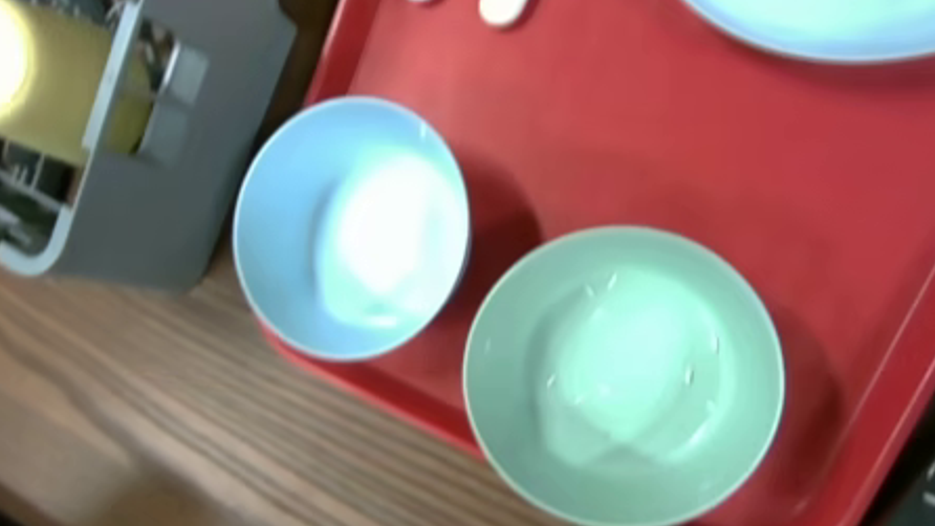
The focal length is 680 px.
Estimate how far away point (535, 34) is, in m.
0.32
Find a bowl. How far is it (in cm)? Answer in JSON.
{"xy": [623, 363], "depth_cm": 30.5}
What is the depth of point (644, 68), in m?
0.30
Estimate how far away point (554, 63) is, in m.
0.32
